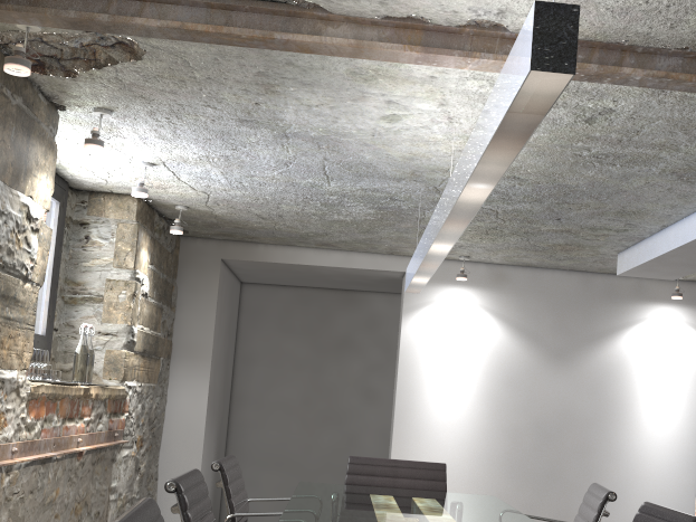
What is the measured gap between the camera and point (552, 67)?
155 centimetres

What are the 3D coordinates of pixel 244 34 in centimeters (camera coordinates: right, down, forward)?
(-28, -61, 277)

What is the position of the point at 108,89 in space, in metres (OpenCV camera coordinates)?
(-0.86, -0.62, 3.71)

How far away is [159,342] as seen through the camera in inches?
251

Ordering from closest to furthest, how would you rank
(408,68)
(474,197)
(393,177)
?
(474,197) → (408,68) → (393,177)

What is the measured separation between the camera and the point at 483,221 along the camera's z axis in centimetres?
553

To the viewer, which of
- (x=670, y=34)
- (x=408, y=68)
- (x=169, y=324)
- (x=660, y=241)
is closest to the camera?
(x=670, y=34)

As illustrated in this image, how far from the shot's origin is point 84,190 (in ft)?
18.7

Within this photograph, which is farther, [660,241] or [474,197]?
[660,241]

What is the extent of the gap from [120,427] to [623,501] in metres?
3.53

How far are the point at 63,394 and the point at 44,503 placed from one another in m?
0.46

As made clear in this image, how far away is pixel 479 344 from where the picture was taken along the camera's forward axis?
22.7 feet

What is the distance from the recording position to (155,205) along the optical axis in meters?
5.94

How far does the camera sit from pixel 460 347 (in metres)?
6.91

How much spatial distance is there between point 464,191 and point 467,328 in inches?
180

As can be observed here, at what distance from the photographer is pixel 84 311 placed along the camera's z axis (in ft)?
18.3

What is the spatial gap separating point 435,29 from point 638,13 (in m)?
0.56

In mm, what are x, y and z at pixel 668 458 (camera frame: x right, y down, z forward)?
(2267, 1396, 6810)

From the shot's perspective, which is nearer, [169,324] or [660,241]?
[660,241]

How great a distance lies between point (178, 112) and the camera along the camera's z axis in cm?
392

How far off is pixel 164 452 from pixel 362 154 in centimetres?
334

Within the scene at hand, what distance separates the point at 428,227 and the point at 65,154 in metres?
2.14

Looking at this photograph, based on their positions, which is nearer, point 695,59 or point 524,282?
point 695,59
